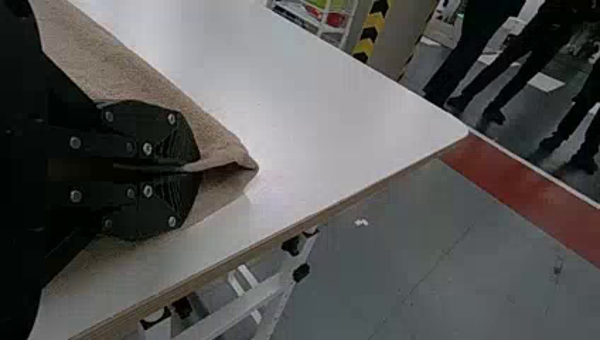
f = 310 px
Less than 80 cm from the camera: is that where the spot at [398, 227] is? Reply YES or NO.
NO.

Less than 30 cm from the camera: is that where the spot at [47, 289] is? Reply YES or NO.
YES.

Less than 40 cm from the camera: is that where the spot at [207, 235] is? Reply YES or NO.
YES.

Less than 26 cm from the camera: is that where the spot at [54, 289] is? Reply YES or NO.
YES.

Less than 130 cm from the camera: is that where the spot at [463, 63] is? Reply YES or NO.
NO.

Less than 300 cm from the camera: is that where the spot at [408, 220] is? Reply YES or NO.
YES.

